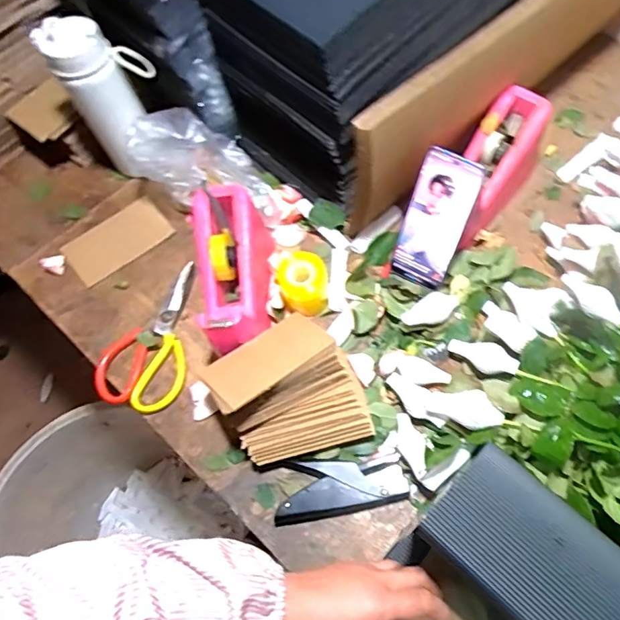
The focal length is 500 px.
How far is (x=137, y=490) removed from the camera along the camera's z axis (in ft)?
4.352

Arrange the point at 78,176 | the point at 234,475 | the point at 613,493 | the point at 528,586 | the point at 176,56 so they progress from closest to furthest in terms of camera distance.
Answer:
1. the point at 528,586
2. the point at 613,493
3. the point at 234,475
4. the point at 176,56
5. the point at 78,176

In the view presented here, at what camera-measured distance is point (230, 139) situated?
805mm

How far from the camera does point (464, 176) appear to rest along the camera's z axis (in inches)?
23.45

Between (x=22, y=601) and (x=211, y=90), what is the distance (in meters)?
0.632

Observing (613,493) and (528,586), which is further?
(613,493)

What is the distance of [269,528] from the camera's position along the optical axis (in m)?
0.555

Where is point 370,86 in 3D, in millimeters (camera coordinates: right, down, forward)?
(71, -239, 590)

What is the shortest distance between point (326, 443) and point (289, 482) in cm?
6.3

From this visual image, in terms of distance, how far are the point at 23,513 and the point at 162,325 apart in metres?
0.790

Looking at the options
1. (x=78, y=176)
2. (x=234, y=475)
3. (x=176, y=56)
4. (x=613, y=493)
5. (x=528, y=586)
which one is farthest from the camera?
(x=78, y=176)

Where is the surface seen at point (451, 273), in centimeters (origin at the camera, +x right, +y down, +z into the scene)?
(18.9, -4.6, 65.9)

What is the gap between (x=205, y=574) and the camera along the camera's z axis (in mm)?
389

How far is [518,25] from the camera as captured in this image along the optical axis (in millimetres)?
581

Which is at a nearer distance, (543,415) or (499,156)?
(543,415)

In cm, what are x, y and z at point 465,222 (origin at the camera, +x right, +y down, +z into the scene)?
(19.0, -10.3, 61.1)

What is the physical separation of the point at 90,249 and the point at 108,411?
51.1cm

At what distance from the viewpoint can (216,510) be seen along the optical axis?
1306 mm

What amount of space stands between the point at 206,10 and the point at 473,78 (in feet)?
1.054

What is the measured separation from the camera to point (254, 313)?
0.608 metres

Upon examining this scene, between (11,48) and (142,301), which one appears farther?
(11,48)

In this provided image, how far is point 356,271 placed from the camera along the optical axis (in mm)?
674

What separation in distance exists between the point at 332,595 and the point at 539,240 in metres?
0.532
